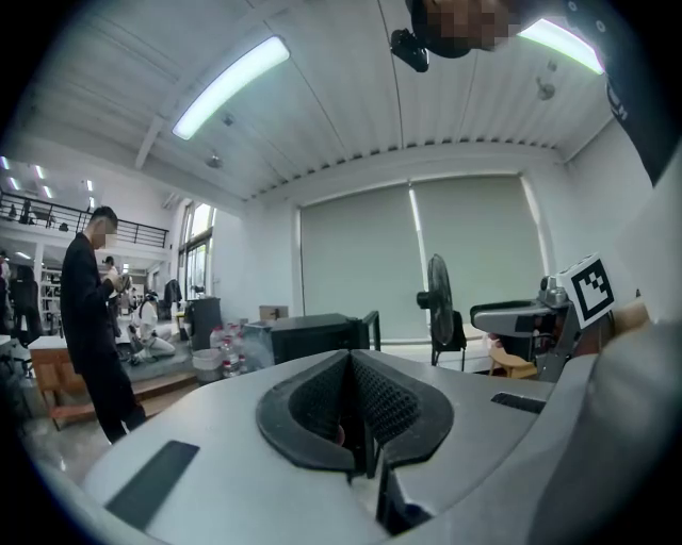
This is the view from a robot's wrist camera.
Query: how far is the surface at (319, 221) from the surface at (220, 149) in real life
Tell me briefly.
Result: The surface at (319, 221) lies at a distance from the surface at (220, 149) of about 1.68 m.
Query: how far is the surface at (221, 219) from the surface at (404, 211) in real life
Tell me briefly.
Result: The surface at (221, 219) lies at a distance from the surface at (404, 211) of about 3.80 m.
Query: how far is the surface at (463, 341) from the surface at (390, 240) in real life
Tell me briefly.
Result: The surface at (463, 341) lies at a distance from the surface at (390, 240) of about 1.49 m.
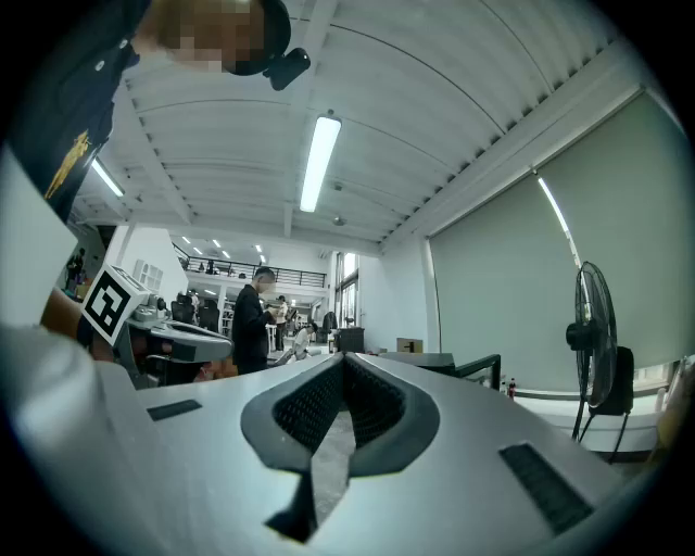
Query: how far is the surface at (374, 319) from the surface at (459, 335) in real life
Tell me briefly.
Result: The surface at (374, 319) lies at a distance from the surface at (459, 335) of about 1.95 m.
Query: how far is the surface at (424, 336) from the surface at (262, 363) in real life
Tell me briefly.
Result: The surface at (424, 336) lies at a distance from the surface at (262, 363) of about 2.03 m.
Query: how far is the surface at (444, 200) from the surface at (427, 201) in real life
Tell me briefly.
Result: The surface at (444, 200) lies at a distance from the surface at (427, 201) of about 0.34 m.
